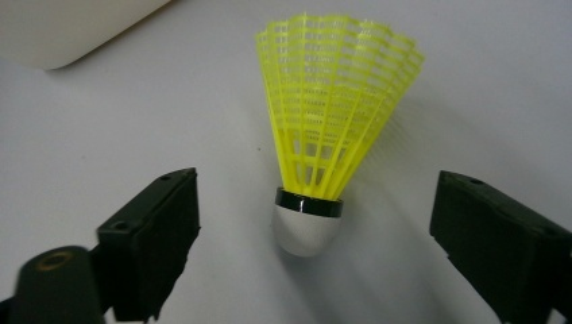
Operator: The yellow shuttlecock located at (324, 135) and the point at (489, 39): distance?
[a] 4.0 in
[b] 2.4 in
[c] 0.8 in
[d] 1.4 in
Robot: a
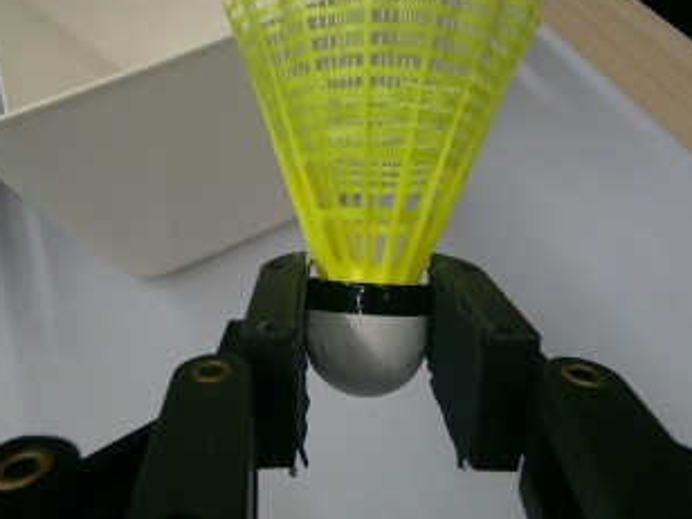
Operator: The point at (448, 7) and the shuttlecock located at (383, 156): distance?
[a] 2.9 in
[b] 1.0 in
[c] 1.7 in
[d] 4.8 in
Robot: b
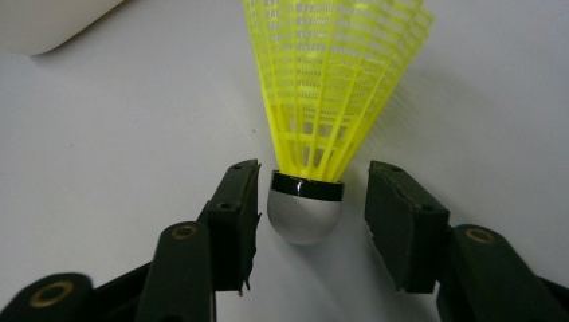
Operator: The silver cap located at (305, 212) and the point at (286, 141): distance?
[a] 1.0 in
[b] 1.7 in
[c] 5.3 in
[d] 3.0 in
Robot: a
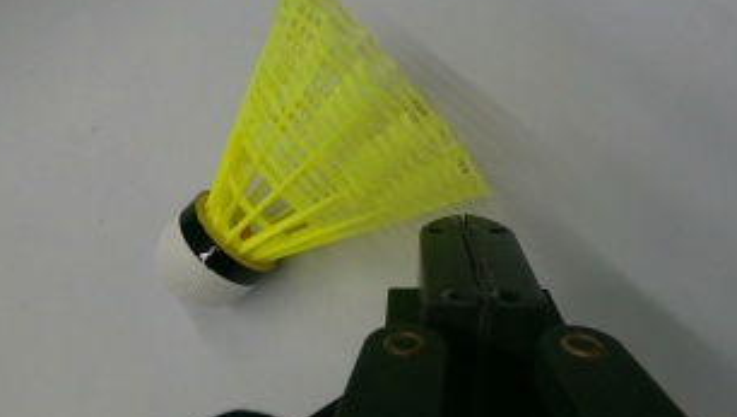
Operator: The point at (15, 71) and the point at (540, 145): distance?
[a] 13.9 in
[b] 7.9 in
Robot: b
